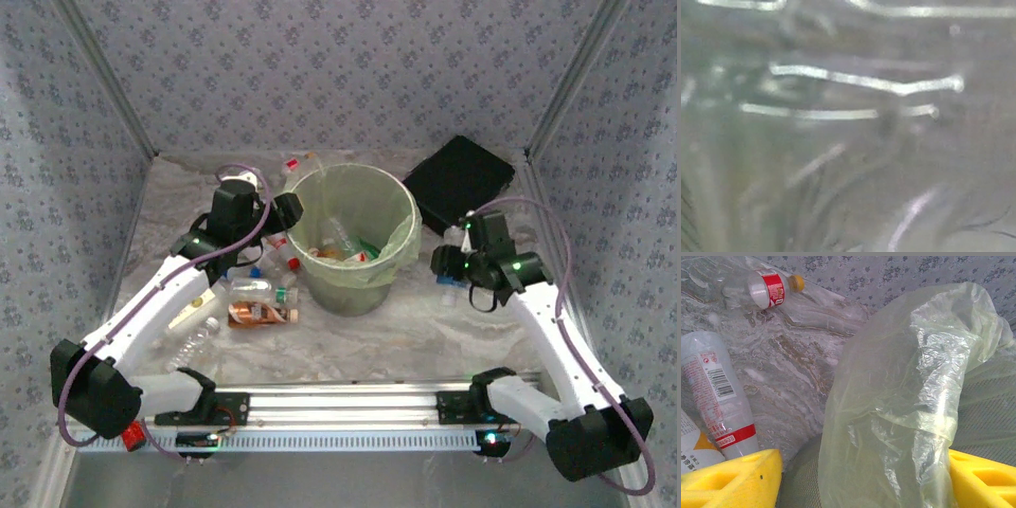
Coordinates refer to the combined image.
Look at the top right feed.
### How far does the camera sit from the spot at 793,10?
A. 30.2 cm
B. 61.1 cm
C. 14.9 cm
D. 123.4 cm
A

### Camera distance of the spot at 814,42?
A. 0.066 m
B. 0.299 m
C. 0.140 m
B

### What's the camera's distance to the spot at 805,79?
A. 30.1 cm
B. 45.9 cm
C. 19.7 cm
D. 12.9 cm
A

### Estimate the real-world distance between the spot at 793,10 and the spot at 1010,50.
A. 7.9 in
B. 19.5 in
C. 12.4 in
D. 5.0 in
D

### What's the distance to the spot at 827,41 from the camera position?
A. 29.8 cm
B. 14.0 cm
A

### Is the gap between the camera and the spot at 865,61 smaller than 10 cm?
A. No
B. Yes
A

